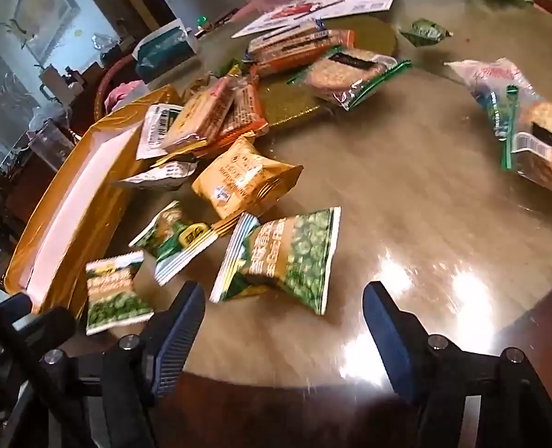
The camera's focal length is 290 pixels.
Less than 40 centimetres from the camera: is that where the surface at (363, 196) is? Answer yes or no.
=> Yes
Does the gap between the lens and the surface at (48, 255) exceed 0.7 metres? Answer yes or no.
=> No
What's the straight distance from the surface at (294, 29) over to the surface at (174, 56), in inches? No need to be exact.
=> Best guess: 13 inches.
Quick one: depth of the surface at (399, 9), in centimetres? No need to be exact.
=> Around 33 centimetres.
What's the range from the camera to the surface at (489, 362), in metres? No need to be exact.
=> I'd estimate 0.06 metres.
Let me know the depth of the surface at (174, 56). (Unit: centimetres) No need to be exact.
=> Depth: 51 centimetres.
